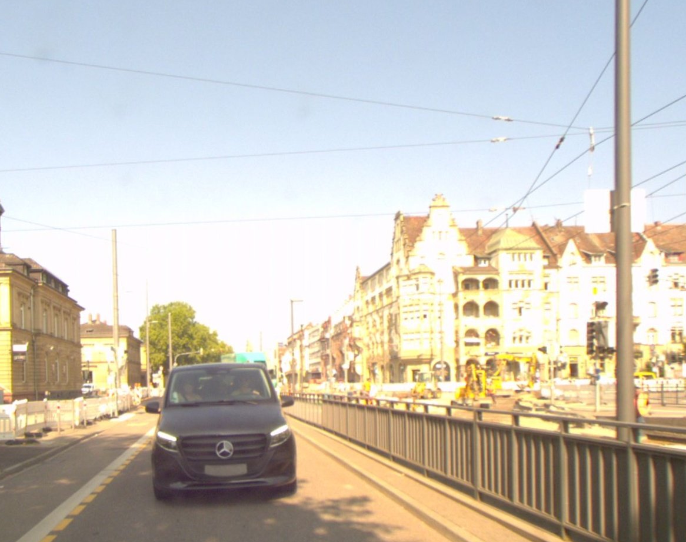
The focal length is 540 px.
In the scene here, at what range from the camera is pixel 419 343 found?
239 feet

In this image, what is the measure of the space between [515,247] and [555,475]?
74.3 m

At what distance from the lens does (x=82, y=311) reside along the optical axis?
56747mm

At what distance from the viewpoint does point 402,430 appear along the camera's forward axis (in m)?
7.96

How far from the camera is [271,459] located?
22.5ft

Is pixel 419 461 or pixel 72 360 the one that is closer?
pixel 419 461

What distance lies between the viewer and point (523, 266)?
76136 mm

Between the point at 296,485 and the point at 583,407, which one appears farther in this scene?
the point at 583,407

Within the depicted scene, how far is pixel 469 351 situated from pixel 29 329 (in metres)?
52.6

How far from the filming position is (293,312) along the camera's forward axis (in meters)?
21.3

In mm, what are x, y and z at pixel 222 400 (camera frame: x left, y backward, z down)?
(2130, -9052, 2239)

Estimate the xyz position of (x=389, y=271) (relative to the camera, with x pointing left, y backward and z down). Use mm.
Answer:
(-5940, -84320, 457)

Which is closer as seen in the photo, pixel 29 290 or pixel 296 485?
pixel 296 485

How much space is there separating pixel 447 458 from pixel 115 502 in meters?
4.54

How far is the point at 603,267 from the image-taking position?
80.7 m

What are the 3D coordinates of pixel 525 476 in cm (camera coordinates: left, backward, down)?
(-154, -484, 179)

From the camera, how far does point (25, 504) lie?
6.60 meters

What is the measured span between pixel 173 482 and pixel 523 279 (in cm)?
7394

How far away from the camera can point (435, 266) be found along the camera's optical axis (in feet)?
248

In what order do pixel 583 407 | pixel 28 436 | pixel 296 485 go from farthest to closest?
pixel 583 407 > pixel 28 436 > pixel 296 485

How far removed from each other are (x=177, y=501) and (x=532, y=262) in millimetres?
74943

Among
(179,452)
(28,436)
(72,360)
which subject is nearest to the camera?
(179,452)

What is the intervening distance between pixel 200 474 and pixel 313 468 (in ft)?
12.3
